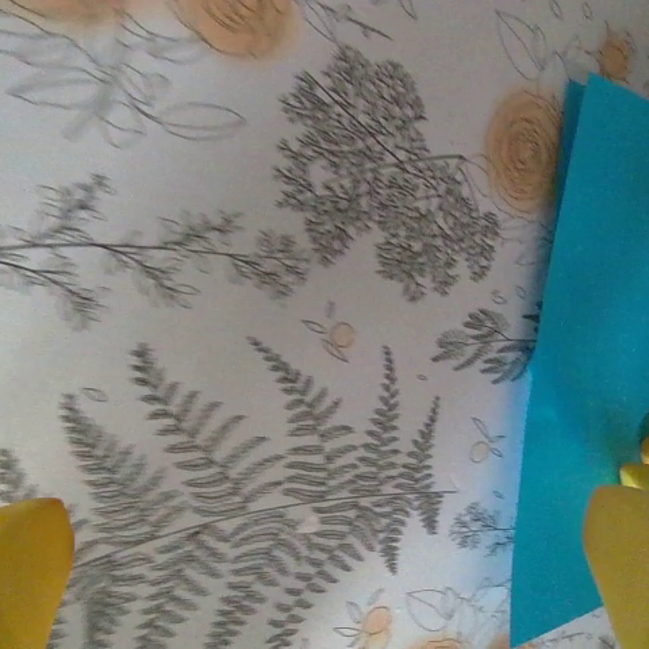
Looking at the image, is the fern-print table cover @ (208,298) situated on the gripper's left or right?
=> left
What's the distance from the claw tips to the teal paper sheet @ (641,168) in inches? Leave out the unit.
=> 7.2
Up-down offset from the TCP line to the fern-print table cover @ (208,298), per the wrist camera in inches? Leave out the unit. Use signs: + is up.
=> +0.8
Is the fern-print table cover @ (208,298) beyond where the jaws end up after a 3 in advance along their pointing direction?
=> No.
